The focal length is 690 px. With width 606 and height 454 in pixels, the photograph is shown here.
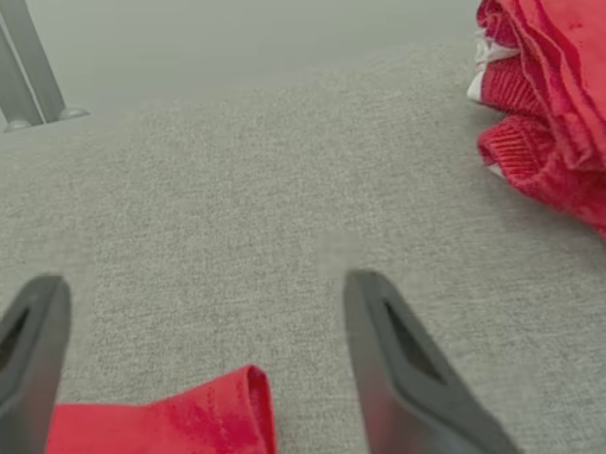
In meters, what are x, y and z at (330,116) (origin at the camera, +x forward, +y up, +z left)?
(0.372, 0.059, -0.014)

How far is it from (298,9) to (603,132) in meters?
0.56

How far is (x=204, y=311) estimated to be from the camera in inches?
10.08

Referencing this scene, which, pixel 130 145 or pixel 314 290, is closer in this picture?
pixel 314 290

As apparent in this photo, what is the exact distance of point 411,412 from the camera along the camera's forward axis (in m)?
0.08

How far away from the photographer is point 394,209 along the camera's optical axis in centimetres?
29.2

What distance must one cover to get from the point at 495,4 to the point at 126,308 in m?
0.20

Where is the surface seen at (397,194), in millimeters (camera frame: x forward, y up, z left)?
(300, 14, -39)

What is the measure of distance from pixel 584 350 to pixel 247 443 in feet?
0.35

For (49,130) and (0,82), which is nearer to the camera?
(49,130)

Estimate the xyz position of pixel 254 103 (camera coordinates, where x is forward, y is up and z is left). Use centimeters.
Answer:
(40.9, 7.3, 2.9)

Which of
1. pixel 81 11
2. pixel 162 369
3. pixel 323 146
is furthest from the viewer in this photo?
pixel 81 11

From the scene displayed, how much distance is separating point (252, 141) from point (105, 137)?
105mm

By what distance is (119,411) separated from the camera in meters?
0.21

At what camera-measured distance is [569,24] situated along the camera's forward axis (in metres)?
0.29

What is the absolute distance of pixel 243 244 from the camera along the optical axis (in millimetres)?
286

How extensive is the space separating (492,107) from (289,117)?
4.11 inches

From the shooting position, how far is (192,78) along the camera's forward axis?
0.77 meters

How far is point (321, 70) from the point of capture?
44.9cm

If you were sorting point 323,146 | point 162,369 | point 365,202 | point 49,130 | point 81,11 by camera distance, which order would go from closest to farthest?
1. point 162,369
2. point 365,202
3. point 323,146
4. point 49,130
5. point 81,11

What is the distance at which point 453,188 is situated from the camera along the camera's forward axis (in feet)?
0.98

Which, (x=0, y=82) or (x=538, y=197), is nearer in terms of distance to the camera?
(x=538, y=197)
